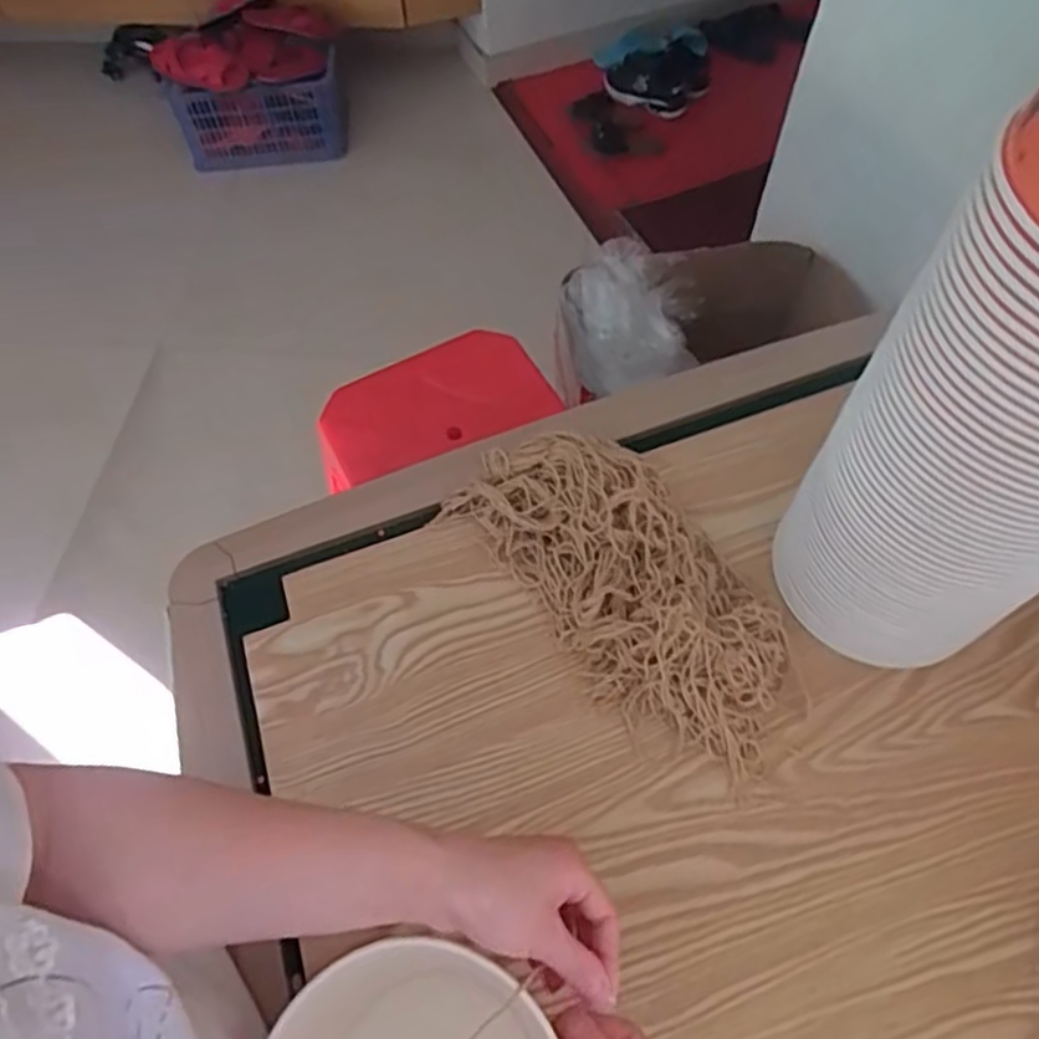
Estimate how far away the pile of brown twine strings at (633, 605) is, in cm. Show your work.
Edges: (493, 455), (757, 755)
Actual span ≈ 32.5 cm
Apparent span = √((757 - 493)² + (755 - 455)²) = 400 px
Focal length ≈ 780 px
Distance from the camera = focal length × actual span / apparent span = 780 × 32.5 / 400 = 63.4 cm
